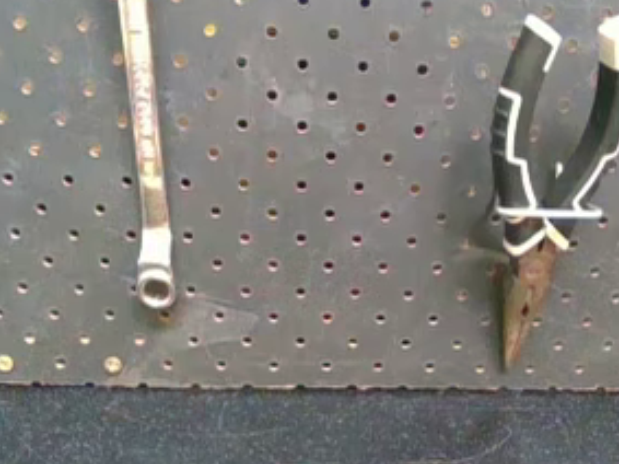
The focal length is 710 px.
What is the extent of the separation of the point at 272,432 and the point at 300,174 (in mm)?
120

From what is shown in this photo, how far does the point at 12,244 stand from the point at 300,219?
13.2 cm

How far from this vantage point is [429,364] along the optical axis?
0.350 meters

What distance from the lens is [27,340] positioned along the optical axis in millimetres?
349

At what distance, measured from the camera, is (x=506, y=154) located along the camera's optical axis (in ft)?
0.904

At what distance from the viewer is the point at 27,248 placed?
336 mm

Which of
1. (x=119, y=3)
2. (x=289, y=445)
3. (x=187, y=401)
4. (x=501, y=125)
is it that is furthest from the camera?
(x=187, y=401)

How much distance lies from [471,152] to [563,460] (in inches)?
5.79

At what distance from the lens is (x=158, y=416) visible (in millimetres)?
336

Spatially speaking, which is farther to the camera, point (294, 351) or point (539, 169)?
point (294, 351)

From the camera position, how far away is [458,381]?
35.3 cm

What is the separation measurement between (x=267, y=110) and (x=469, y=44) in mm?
91

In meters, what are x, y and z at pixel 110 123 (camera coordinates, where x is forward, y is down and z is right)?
(0.319, -0.046, -0.085)

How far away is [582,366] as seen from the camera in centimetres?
35.0

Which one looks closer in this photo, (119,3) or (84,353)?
(119,3)

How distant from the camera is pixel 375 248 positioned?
1.094 ft

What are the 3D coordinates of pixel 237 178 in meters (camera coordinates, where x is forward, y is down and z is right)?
(0.325, -0.023, -0.032)

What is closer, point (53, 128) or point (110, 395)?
point (53, 128)

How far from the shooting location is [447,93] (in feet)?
1.028

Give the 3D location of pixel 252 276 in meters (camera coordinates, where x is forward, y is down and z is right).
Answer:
(0.338, 0.022, -0.026)

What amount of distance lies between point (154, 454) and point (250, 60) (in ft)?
0.581

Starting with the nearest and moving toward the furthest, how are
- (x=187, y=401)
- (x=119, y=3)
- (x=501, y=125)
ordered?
(x=501, y=125) < (x=119, y=3) < (x=187, y=401)

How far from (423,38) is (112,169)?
0.147 meters
